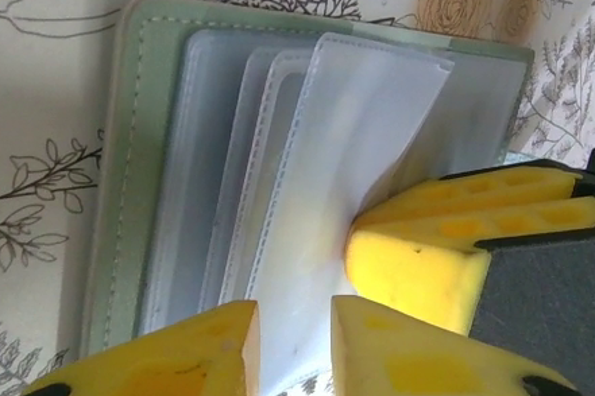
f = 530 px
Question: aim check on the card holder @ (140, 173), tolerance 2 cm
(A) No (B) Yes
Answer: (A)

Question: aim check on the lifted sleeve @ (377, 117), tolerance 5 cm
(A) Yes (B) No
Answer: (A)

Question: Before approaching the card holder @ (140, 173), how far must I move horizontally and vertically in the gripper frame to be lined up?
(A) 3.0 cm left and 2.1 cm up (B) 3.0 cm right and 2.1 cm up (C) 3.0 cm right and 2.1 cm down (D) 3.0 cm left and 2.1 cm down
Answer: (A)

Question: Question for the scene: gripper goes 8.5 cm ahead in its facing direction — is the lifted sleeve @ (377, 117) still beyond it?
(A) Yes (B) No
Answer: (B)

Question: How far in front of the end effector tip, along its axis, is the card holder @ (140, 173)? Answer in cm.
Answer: 1.8 cm

